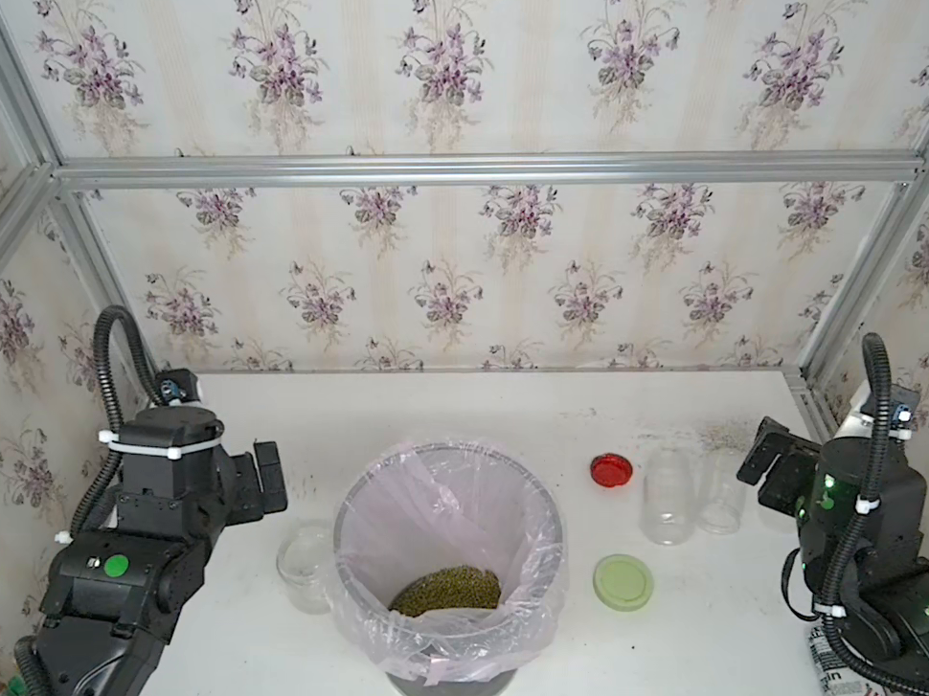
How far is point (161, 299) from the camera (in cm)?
115.2
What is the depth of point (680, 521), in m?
0.975
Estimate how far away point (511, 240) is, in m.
1.094
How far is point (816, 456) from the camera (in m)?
0.611
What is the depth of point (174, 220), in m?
1.039
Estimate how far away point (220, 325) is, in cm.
119.2
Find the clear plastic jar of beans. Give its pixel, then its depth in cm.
(671, 470), 107.5 cm
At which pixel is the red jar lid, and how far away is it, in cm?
(607, 471), 109.4 cm
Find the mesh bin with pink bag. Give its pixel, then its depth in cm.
(447, 567), 95.4 cm
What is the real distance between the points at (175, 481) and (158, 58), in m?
0.653
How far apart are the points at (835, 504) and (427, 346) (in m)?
0.824
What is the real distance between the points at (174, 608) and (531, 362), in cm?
89.9
